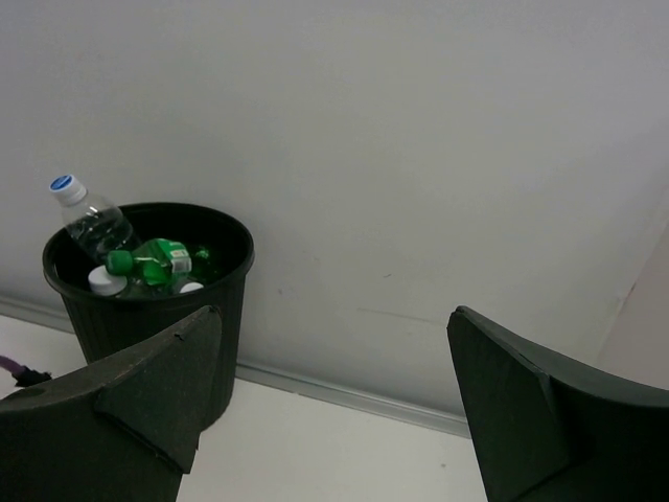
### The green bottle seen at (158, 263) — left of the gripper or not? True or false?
true

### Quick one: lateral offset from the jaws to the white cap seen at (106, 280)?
27.7 cm left.

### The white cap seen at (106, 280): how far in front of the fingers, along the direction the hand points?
Around 21.9 cm forward.

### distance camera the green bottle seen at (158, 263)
Depth: 51.8 cm.

